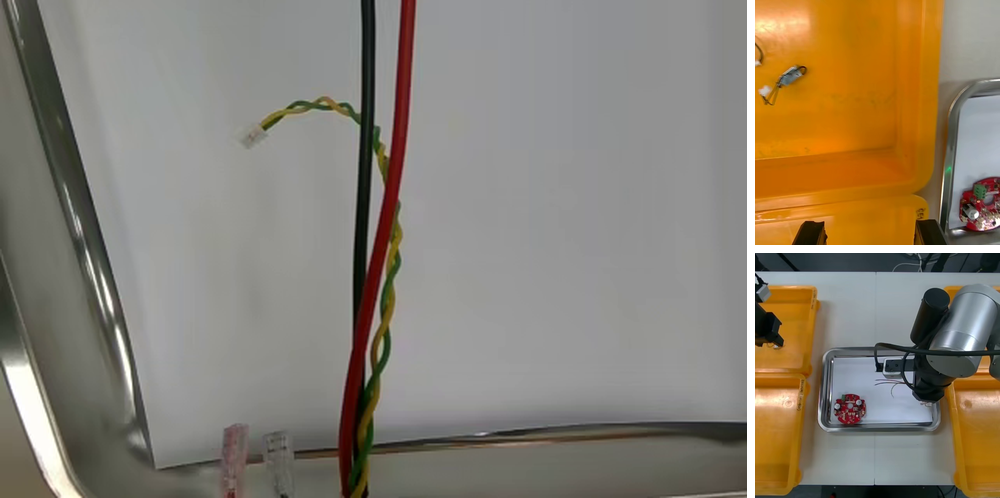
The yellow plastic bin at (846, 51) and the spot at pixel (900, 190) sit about 14.8 cm from each other.
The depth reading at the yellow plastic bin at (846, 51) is 20.6 cm.
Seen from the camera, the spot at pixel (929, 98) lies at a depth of 16.4 cm.
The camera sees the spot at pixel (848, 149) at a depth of 24.2 cm.
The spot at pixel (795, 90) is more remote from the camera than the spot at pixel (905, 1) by 3.0 cm.
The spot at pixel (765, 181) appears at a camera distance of 19.7 cm.
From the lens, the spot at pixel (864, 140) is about 24.1 cm away.
